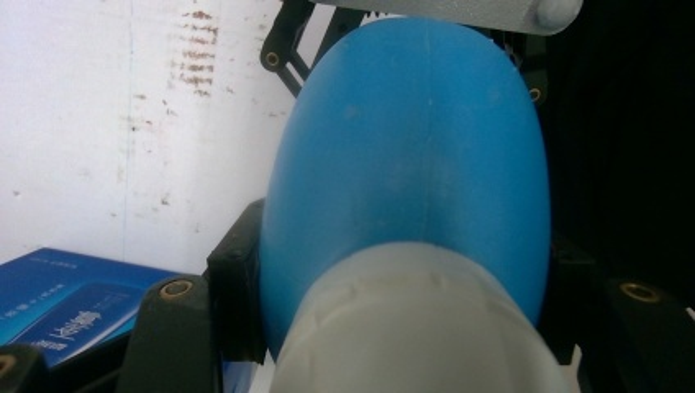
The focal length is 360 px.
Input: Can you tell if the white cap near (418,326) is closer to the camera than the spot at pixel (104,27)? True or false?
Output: true
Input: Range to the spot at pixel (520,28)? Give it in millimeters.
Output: 102 mm
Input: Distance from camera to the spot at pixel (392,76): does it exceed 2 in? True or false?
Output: true
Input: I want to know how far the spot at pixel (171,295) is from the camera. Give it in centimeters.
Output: 6.9 cm
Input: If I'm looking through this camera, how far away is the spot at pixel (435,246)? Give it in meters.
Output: 0.063 m
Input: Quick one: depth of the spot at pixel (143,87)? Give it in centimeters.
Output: 33.3 cm
